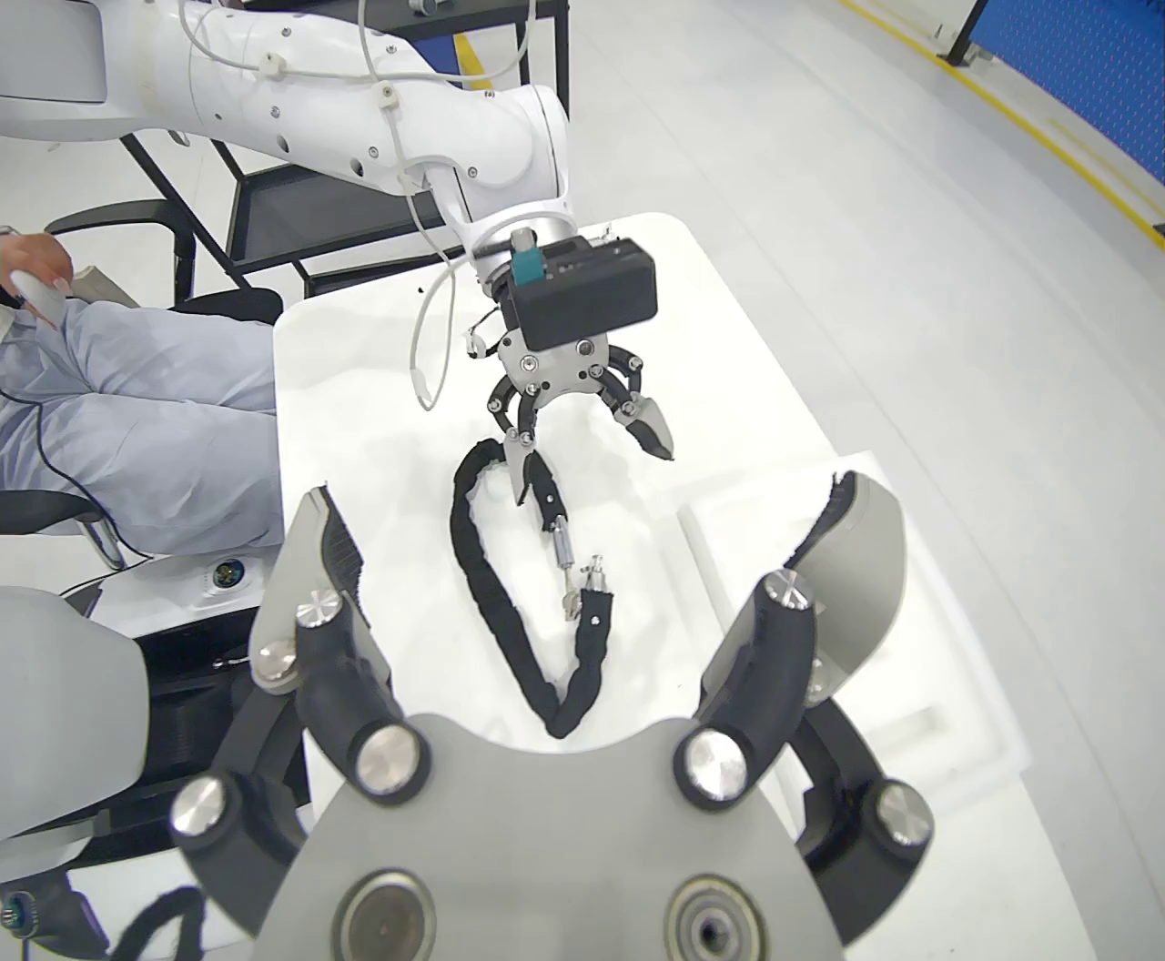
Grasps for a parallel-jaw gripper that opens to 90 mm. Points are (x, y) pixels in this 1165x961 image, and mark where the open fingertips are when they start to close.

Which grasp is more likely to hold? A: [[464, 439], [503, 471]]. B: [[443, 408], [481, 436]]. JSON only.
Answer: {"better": "A", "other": "misses"}

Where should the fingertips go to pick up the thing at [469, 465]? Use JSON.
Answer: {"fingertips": [[463, 444], [493, 476]]}

